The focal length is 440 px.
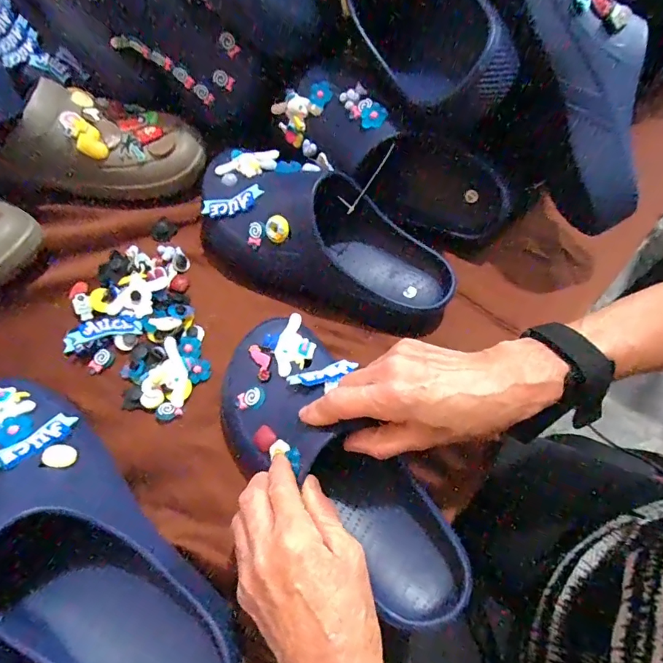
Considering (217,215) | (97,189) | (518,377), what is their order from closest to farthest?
(518,377) → (217,215) → (97,189)

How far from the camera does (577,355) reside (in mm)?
287

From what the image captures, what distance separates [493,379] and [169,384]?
0.279 meters

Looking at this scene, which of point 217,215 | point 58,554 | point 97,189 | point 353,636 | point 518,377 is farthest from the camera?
point 97,189

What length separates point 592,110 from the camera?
14.34 inches

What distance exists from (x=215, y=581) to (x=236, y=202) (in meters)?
0.331

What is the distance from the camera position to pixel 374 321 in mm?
435

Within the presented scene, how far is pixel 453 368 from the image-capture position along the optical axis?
0.289 meters

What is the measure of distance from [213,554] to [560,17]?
1.605 ft

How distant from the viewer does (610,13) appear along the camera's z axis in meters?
0.337

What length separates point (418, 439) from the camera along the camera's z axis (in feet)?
0.936

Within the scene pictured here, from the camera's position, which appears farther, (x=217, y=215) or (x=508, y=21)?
(x=217, y=215)

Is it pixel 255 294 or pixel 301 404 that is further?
pixel 255 294

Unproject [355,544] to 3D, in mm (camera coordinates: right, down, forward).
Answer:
(15, 135, 279)

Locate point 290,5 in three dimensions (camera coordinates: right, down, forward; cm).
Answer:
(-3.8, -30.3, 40.8)

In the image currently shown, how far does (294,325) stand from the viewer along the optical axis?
0.378 metres

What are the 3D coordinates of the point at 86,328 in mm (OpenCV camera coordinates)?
(-231, -3, 414)

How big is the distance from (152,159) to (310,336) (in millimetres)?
270

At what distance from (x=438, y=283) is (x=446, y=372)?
17.5cm

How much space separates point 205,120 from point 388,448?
0.404 meters

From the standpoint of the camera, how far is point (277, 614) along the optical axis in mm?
248

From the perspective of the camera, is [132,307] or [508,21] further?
[132,307]

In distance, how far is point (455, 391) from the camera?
0.276m
